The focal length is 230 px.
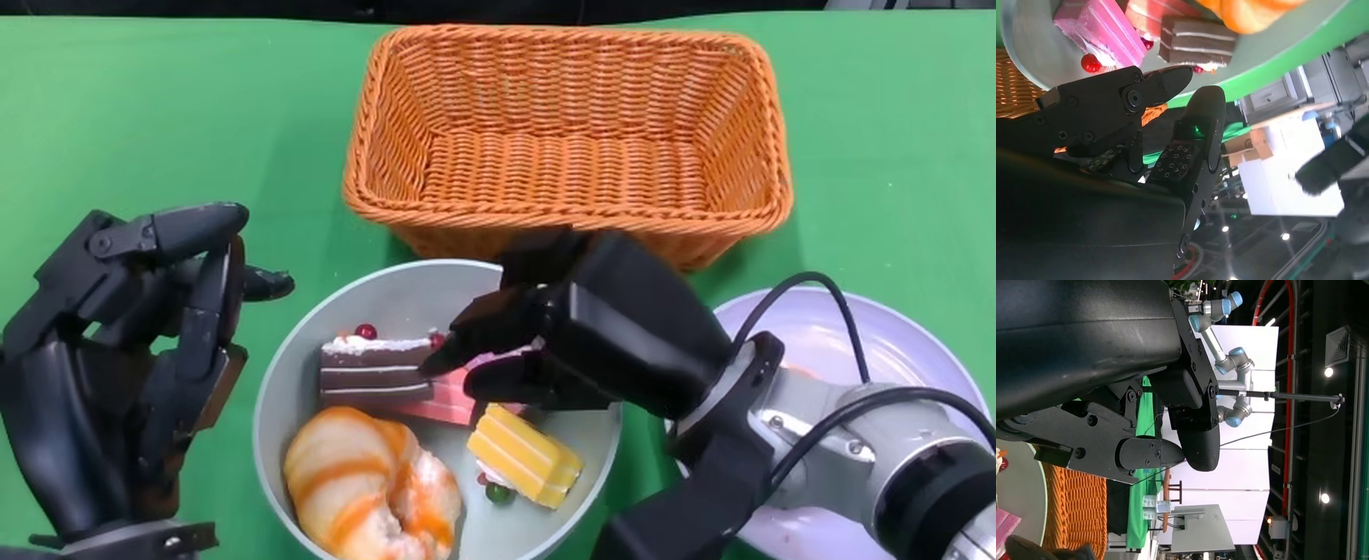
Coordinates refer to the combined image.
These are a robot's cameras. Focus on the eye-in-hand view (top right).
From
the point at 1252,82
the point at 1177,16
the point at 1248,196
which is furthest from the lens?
the point at 1248,196

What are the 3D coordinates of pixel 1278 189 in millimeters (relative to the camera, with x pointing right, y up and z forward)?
(1105, -593, 2679)

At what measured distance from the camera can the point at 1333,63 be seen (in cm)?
229.3

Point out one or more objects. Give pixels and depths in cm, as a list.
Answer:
- pink cake [1095,31]: 15.0 cm

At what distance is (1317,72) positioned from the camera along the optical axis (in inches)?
88.43

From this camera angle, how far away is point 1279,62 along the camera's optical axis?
54.6 cm

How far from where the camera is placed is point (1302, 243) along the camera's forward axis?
175.20 inches

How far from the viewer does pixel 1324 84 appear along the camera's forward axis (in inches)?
87.56

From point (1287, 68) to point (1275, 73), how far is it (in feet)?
0.114

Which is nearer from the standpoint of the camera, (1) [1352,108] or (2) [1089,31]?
(2) [1089,31]

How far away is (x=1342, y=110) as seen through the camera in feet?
8.116

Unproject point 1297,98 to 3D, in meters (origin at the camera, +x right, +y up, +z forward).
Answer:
(1.026, 0.377, 2.067)

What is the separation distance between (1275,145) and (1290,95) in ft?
2.303

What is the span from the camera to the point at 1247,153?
105.20 inches

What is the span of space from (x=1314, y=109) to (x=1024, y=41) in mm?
2353

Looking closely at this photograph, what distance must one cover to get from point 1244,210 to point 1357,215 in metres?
2.492

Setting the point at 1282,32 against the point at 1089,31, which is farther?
the point at 1282,32

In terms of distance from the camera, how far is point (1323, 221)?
4.638 meters
